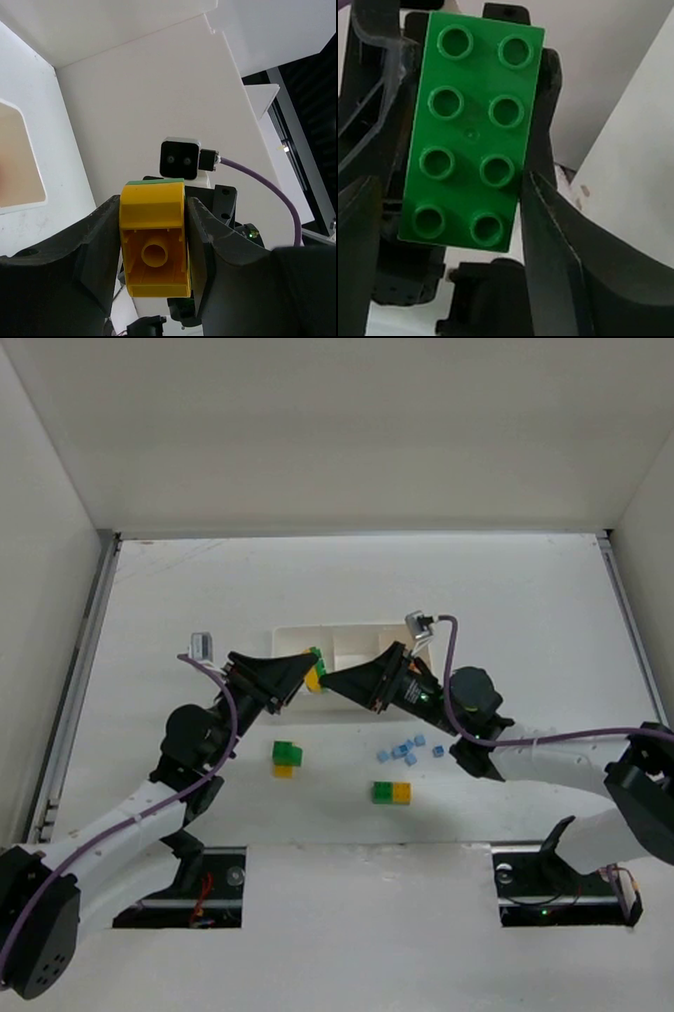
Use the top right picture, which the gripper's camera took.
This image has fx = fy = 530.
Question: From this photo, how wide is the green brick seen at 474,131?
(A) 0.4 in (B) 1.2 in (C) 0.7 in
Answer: B

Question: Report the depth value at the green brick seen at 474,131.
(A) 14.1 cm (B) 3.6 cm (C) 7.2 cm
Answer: A

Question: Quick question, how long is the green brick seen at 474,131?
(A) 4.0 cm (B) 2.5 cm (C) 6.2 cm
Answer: C

